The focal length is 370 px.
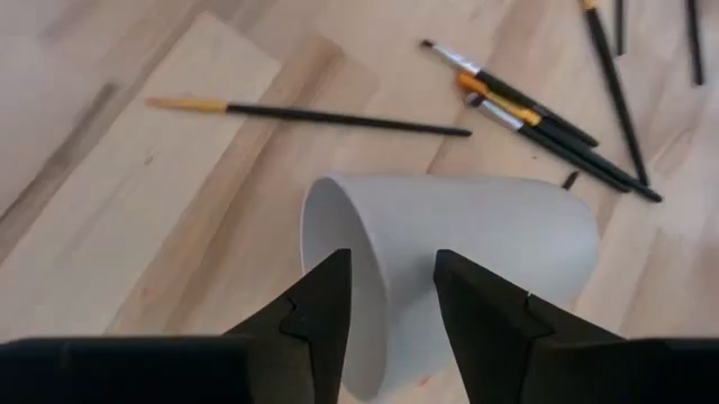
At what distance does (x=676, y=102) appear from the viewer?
25.6 centimetres

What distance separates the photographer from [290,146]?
16.8 cm

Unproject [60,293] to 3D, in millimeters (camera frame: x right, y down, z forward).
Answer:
(-118, 34, 140)

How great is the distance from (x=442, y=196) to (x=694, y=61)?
10.86 inches

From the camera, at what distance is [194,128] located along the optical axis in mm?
155

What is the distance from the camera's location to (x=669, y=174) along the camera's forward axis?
25.5cm

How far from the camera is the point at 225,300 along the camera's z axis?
0.160 metres

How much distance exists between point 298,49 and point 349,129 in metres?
0.044

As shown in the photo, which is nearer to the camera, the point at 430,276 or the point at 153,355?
the point at 153,355

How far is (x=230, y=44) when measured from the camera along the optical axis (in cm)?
15.9

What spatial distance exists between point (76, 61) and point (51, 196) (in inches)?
2.13

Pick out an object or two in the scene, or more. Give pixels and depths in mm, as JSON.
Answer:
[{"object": "white cup", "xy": [494, 225], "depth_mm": 119}]

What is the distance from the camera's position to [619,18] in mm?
235

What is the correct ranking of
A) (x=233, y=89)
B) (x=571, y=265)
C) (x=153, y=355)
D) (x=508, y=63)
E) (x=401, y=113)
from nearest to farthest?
(x=153, y=355) < (x=571, y=265) < (x=233, y=89) < (x=401, y=113) < (x=508, y=63)

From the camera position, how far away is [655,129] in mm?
249

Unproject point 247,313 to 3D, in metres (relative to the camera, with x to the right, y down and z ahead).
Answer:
(-0.052, 0.049, 0.164)

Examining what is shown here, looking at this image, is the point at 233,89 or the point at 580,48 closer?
the point at 233,89

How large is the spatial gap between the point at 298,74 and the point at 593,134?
0.188 metres
